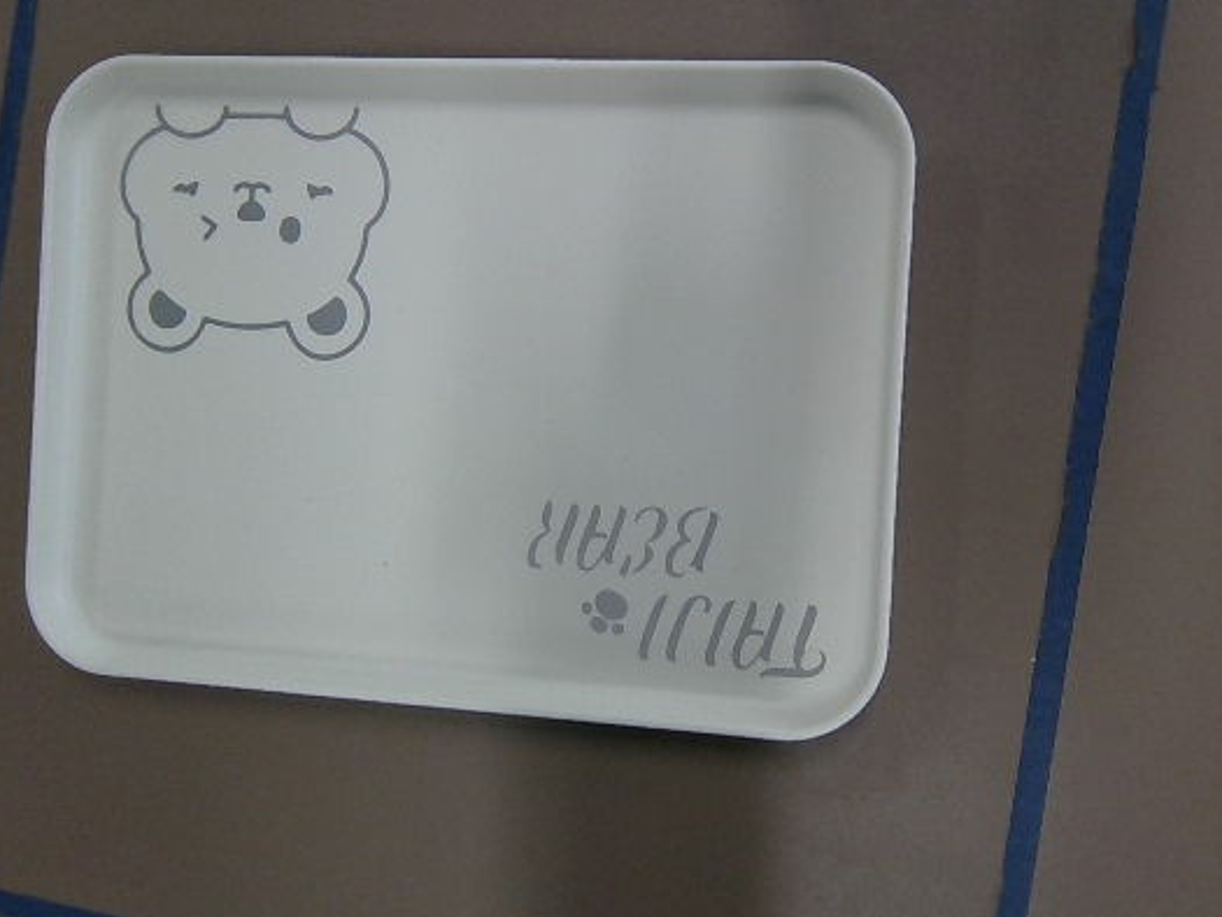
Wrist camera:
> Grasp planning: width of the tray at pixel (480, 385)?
31.1 cm
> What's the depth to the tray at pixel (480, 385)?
37.7 cm
